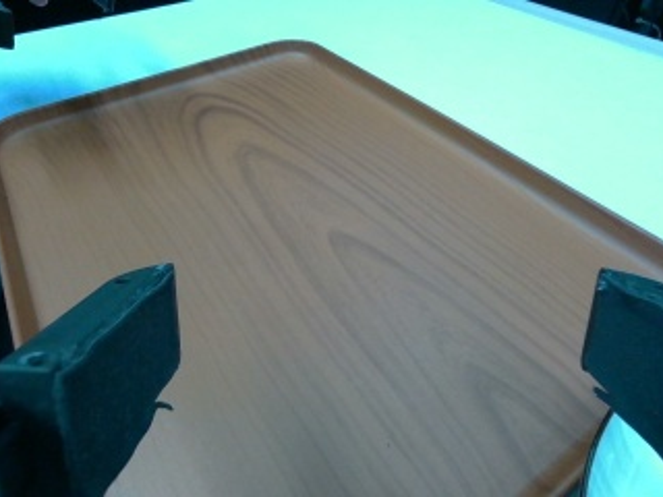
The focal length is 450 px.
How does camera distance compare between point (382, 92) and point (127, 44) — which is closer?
point (382, 92)

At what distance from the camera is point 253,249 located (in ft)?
0.77

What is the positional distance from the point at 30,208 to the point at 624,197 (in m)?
0.35

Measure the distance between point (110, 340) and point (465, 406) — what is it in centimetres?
14.0

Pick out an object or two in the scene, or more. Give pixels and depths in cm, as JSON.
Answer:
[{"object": "tray", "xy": [311, 239], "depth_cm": 23.9}]

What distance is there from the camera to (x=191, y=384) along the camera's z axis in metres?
0.18

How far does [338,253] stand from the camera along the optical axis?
23.1cm

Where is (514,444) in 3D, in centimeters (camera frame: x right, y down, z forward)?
(6.5, 7.0, 15.9)

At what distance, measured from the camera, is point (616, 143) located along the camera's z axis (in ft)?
0.97

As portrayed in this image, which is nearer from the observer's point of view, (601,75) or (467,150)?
(467,150)

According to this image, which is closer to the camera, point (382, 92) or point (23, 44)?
point (382, 92)

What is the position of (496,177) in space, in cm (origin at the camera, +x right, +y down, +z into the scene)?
(9.9, -4.3, 26.9)

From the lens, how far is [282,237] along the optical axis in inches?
9.52

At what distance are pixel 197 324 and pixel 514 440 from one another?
0.14 m

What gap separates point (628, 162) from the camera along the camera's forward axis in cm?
27.9

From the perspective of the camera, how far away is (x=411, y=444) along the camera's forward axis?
161 mm

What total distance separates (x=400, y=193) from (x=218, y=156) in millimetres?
125

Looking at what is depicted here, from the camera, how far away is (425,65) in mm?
391
